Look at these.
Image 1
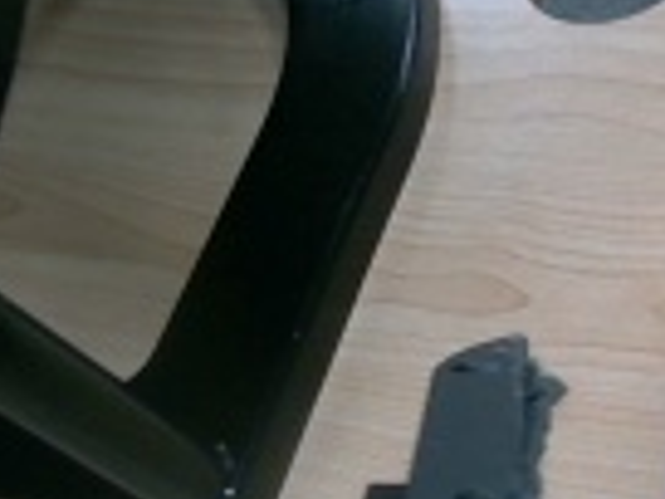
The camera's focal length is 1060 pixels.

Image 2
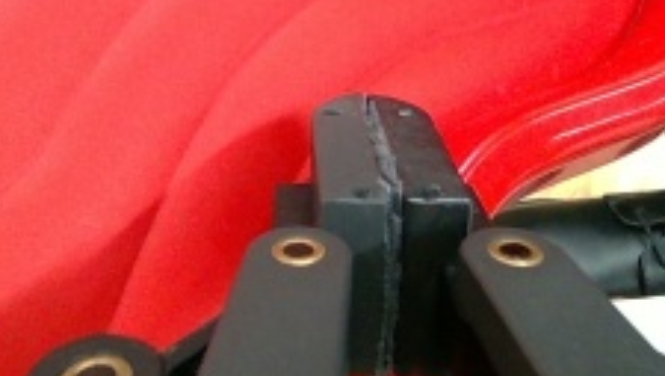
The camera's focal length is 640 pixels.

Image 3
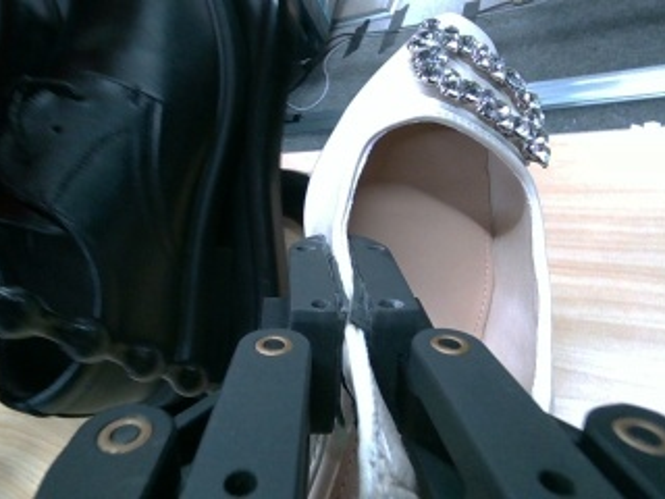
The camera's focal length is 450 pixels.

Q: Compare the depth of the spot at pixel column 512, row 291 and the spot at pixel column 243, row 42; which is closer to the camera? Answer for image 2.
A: the spot at pixel column 512, row 291
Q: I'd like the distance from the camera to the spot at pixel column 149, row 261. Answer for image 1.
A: approximately 0.289 m
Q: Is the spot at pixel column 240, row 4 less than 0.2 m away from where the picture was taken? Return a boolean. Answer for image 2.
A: true
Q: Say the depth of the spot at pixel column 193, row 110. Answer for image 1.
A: approximately 0.316 m
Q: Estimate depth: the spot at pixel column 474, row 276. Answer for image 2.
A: approximately 0.071 m
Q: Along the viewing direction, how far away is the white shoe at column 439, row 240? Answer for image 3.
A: approximately 0.165 m
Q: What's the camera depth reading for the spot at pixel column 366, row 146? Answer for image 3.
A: approximately 0.125 m
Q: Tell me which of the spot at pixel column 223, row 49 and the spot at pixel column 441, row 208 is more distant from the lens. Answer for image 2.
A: the spot at pixel column 223, row 49
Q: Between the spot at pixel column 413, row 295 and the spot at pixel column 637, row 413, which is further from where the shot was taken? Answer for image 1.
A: the spot at pixel column 413, row 295
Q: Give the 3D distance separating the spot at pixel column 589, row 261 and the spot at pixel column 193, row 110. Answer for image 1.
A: approximately 0.135 m
